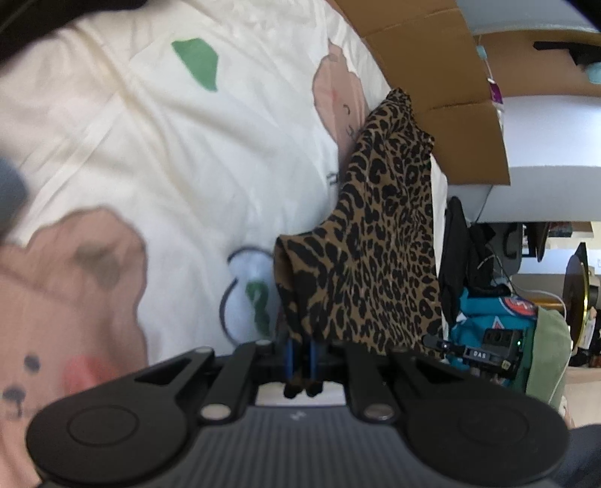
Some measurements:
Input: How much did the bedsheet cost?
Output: Can't tell from the photo
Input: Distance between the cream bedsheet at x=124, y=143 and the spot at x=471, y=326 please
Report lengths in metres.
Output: The estimated distance from the spot at x=471, y=326 to the cream bedsheet at x=124, y=143 is 0.859 m.
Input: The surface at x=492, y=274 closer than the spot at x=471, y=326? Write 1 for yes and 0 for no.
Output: 0
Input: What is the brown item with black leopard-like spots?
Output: It is a piece of leopard-print fabric, possibly a garment.
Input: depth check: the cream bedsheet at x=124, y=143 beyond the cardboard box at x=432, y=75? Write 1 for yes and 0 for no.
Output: 0
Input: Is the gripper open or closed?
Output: Mostly closed
